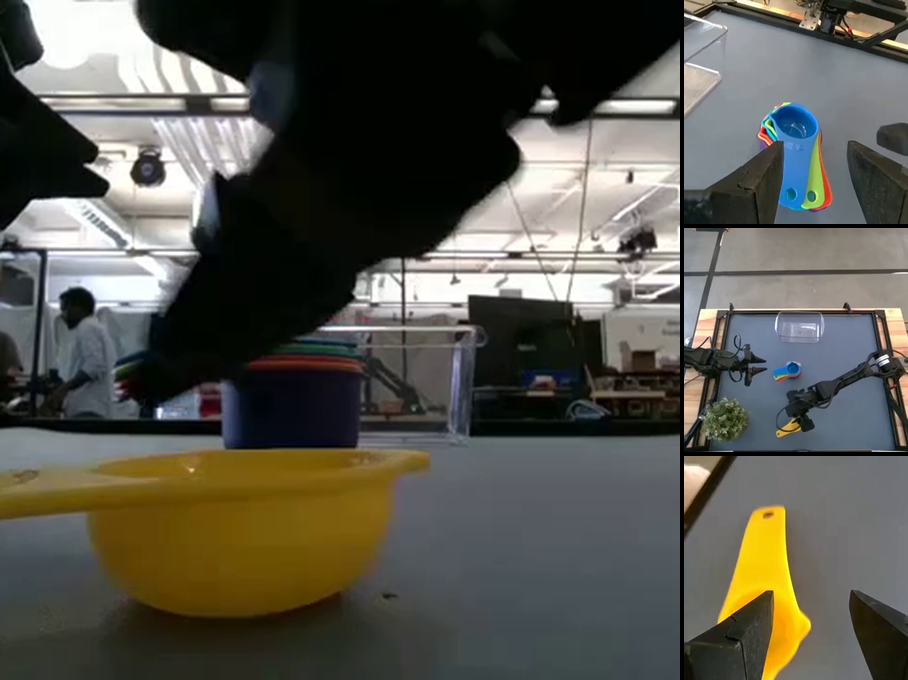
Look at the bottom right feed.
**Question:** Measure how far the yellow cup at <763, 583> sits above or below the gripper's centerline in the wrist view. I need it in millimeters. Just the number. Use signs: + is down.
**Answer:** -10

**Question:** How should I move, left or right, to get my gripper in line with the yellow cup at <763, 583>?
**Answer:** left

